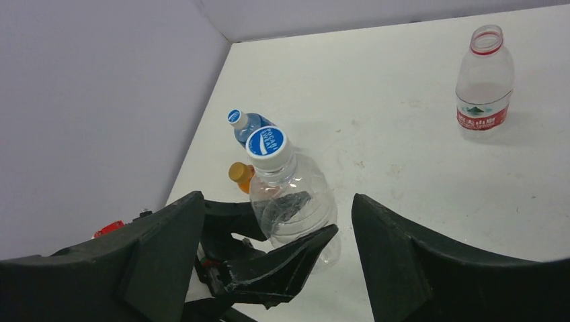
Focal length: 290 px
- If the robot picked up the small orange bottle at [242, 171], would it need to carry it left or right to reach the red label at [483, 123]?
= right
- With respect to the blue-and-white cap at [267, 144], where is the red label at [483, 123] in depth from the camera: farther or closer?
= farther
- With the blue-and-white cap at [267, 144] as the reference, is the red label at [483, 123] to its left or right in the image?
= right
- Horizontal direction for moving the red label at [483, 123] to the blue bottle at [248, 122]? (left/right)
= left
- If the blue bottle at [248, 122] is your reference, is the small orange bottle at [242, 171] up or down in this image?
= down
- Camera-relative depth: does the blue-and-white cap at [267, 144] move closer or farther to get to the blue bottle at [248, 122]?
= farther
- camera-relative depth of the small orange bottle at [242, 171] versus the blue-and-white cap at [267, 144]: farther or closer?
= farther
